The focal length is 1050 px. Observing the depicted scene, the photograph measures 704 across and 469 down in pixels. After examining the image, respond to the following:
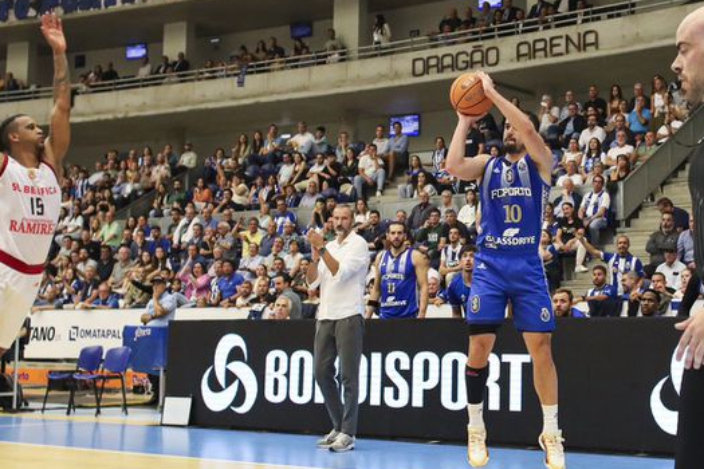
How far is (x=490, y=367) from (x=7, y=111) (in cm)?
2643

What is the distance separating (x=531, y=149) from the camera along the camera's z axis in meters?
6.79

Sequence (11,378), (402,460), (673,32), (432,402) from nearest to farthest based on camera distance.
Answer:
(402,460)
(432,402)
(11,378)
(673,32)

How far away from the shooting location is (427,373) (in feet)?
36.3

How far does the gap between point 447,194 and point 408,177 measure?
387cm

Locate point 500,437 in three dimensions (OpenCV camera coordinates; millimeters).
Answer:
(1509, 2060, 10499)

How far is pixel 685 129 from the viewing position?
58.5 feet

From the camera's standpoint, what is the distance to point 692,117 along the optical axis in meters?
16.1

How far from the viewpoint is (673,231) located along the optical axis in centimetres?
1589

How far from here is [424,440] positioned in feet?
36.0

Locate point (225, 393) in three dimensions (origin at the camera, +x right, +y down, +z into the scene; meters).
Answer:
(-1.52, 1.92, 12.54)

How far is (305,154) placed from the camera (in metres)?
25.3

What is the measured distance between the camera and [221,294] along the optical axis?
1914 cm

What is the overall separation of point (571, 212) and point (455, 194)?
10.5 ft

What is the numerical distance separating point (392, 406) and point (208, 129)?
2313cm

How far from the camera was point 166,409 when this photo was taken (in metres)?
12.9

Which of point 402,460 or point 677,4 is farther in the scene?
point 677,4

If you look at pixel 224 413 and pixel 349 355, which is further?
pixel 224 413

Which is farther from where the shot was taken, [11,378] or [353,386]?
[11,378]

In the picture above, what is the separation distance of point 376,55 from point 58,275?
1033cm

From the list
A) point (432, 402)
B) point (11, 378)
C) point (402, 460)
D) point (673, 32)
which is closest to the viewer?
point (402, 460)

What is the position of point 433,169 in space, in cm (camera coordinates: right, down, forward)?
(180, -142, 2311)

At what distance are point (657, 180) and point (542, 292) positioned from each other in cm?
1214
